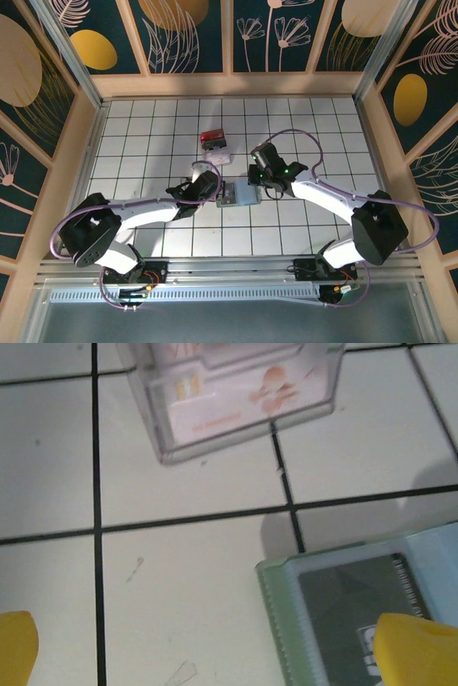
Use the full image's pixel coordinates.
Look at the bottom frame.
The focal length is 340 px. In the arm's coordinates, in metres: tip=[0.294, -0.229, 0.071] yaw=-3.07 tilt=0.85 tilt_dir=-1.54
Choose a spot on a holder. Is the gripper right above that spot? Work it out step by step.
Holder: at (236, 374)
Where the gripper would land: (197, 636)
Gap right in the picture ≈ 0.018 m
Gap up in the picture ≈ 0.120 m
Picture right, in the arm's axes = (cos(yaw), sin(yaw)) = (cos(-3.07), sin(-3.07)) = (-0.997, -0.072)
Picture up, in the arm's axes = (-sin(yaw), cos(yaw)) = (0.072, -0.997)
Move = gap right · picture right + gap up · picture up = 0.018 · (-0.997, -0.072) + 0.120 · (0.072, -0.997) = (-0.009, -0.121) m
Goal = tip + move = (0.294, -0.229) + (-0.009, -0.121) = (0.285, -0.350) m
Distance to move = √((-0.009)² + (-0.121)²) = 0.121 m
Lined up (within 0.02 m)? 0.121 ≥ 0.02, so no
